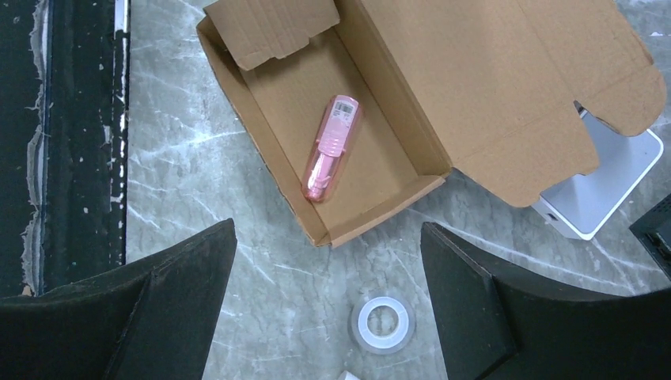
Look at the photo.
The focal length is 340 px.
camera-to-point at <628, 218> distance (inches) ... 11
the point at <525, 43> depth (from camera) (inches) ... 9
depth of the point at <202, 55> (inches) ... 11
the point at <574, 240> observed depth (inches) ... 11
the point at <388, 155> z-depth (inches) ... 11
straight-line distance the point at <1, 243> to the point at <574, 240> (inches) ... 18
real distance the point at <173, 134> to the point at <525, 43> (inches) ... 11
